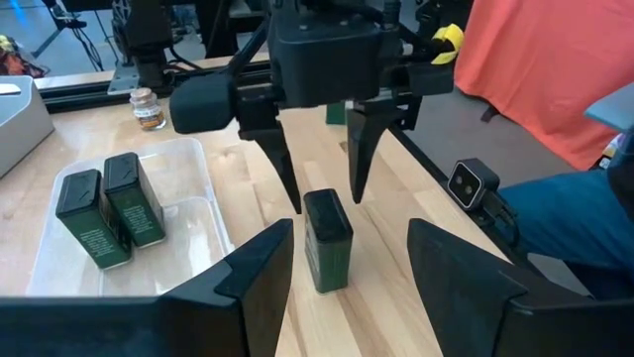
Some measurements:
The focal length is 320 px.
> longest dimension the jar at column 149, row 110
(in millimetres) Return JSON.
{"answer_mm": 67}
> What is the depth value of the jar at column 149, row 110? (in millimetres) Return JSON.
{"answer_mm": 507}
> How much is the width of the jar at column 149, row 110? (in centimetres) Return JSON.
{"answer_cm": 3.9}
